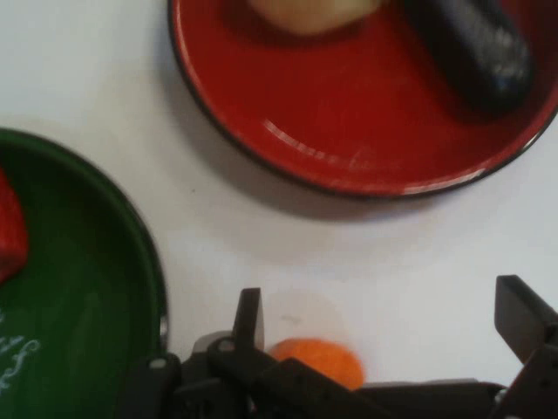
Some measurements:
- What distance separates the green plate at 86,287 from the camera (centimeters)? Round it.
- The estimated depth of the green plate at 86,287 from the camera is 29 cm.
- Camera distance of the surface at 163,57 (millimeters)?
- The surface at 163,57 sits 338 mm from the camera.
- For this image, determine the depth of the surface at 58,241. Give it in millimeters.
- From the lens, the surface at 58,241 is about 299 mm away.
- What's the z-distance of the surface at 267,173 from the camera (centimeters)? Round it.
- Looking through the camera, the surface at 267,173 is about 32 cm away.
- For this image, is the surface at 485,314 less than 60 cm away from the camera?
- yes
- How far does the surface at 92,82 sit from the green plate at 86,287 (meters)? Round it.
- From the green plate at 86,287 to the surface at 92,82 it is 0.13 m.
